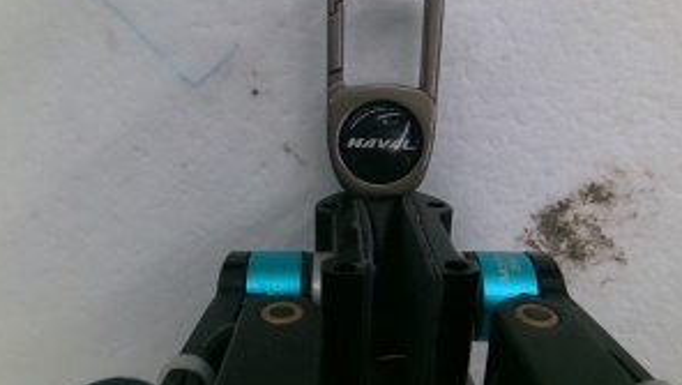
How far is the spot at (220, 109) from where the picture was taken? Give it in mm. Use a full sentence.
The spot at (220, 109) lies at roughly 108 mm from the camera.
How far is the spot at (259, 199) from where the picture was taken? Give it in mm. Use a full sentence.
The spot at (259, 199) lies at roughly 111 mm from the camera.
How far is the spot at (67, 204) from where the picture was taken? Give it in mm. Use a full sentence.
The spot at (67, 204) lies at roughly 111 mm from the camera.
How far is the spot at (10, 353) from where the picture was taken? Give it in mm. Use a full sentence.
The spot at (10, 353) lies at roughly 116 mm from the camera.
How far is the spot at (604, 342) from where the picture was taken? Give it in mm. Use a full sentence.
The spot at (604, 342) lies at roughly 68 mm from the camera.
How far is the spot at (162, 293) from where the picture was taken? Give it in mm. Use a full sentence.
The spot at (162, 293) lies at roughly 114 mm from the camera.
